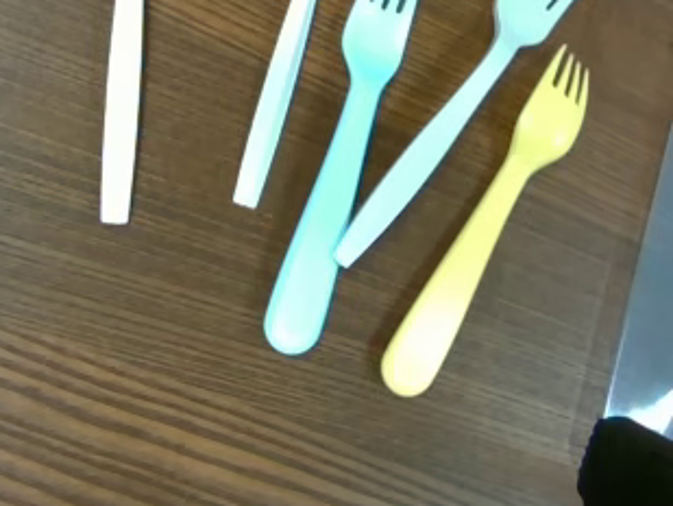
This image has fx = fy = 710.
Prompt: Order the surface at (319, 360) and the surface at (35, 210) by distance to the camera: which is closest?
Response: surface at (35, 210)

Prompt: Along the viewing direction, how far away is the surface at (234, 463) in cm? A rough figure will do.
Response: 26

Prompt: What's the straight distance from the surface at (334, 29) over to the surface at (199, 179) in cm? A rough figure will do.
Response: 8

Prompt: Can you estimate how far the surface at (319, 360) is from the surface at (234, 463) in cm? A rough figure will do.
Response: 5

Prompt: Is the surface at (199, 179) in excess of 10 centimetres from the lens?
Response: Yes

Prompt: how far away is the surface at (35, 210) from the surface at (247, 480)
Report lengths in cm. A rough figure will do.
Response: 12

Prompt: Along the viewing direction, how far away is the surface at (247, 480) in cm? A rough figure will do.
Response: 26

